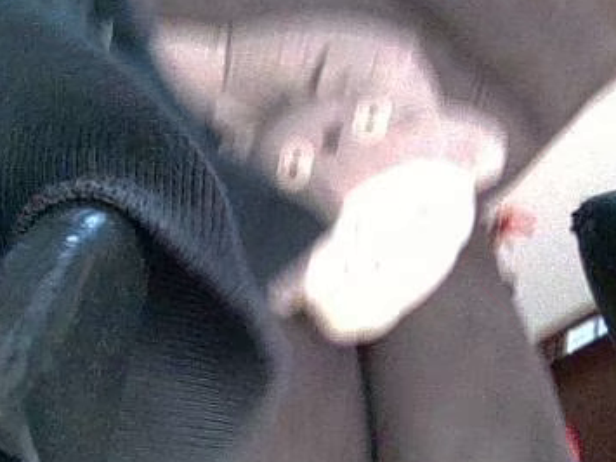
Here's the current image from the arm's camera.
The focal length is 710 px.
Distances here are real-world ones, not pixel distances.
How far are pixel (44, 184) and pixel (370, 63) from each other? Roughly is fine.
72 cm.
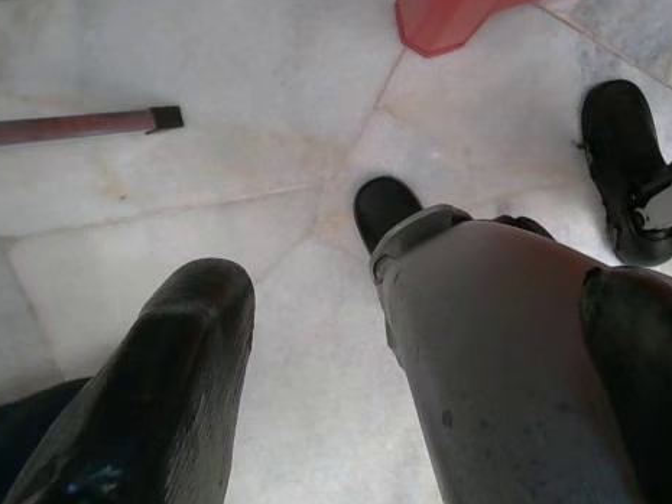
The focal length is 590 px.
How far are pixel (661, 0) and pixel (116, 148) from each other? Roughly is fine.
58 cm.
